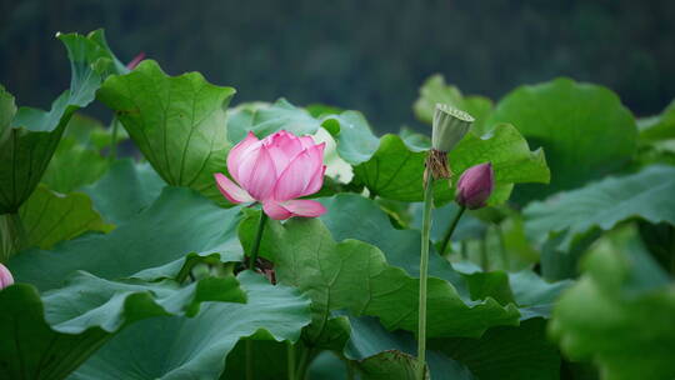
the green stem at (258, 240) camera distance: 5.9 feet.
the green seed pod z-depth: 5.5 feet.
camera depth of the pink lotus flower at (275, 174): 5.8 feet.
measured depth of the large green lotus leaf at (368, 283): 5.9 feet.
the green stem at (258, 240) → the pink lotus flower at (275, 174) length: 0.3 feet.
